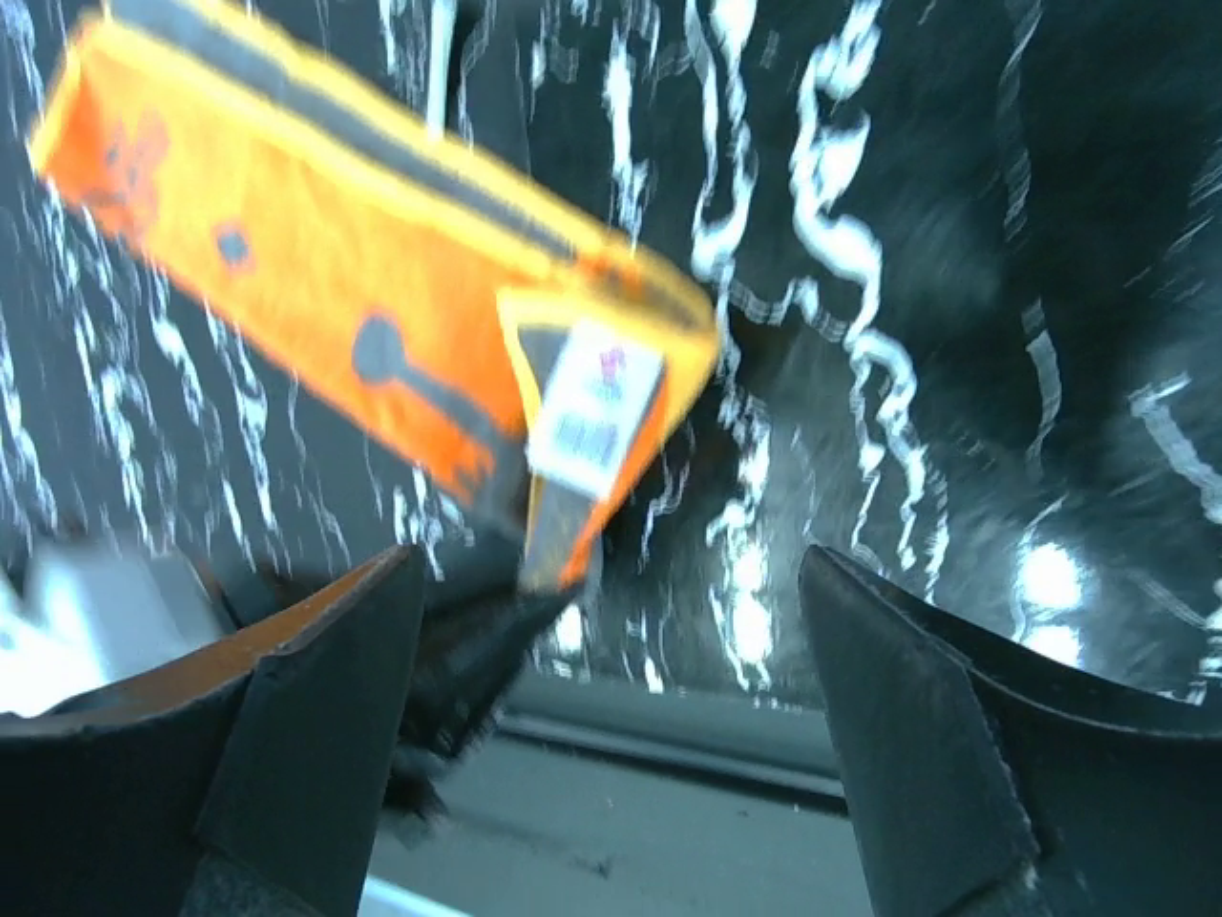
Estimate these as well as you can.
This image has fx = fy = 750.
Tell me how wide the white label is. Measure in meters. Leave out the unit.
=> 0.032
For the orange towel and the white label, which is farther from the camera?
=> orange towel
How far is the white label at pixel (604, 377) away from the orange towel at pixel (405, 272)? Measure in meters. Leave out the unit.
=> 0.150
Can u tell how long the white label is
Measure in meters. Leave out the unit.
=> 0.050
